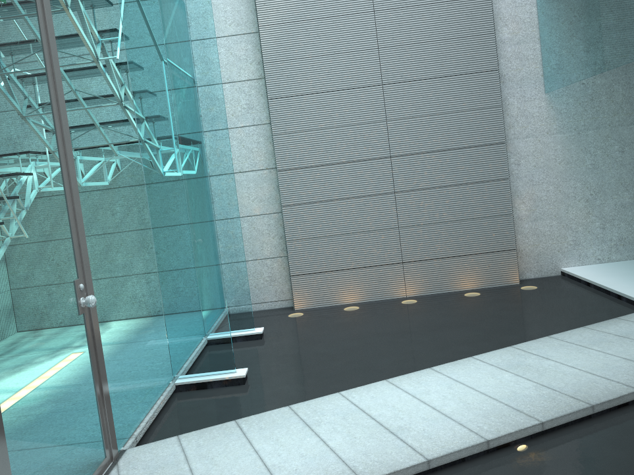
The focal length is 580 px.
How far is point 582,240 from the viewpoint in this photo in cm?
528

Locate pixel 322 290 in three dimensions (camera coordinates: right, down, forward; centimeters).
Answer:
(5, 47, 517)

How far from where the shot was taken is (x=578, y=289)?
4723 millimetres

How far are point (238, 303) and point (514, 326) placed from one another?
6.46 ft

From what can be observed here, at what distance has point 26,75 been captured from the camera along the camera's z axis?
212cm

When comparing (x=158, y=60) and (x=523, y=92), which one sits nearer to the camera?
(x=158, y=60)

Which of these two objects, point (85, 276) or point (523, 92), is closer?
point (85, 276)

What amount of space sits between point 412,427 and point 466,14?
3.72m

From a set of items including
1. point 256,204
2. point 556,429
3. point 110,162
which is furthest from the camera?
point 256,204

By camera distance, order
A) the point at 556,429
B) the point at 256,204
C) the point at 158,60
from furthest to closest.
the point at 256,204
the point at 158,60
the point at 556,429

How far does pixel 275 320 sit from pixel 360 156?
62.1 inches

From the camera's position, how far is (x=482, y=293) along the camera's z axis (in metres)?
4.96

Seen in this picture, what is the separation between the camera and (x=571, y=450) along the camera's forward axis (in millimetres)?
2274

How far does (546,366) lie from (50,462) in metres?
2.30

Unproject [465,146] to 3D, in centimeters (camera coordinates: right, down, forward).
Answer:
(128, -79, 502)

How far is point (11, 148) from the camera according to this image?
1.97 metres

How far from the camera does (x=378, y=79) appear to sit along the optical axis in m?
4.97

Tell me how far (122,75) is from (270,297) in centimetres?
269

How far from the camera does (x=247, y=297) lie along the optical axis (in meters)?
4.40

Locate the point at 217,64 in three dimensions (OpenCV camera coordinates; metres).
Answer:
(-0.73, -1.27, 4.22)

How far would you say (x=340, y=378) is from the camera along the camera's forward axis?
335cm

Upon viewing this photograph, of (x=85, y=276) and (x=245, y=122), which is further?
(x=245, y=122)

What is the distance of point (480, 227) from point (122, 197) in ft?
10.6
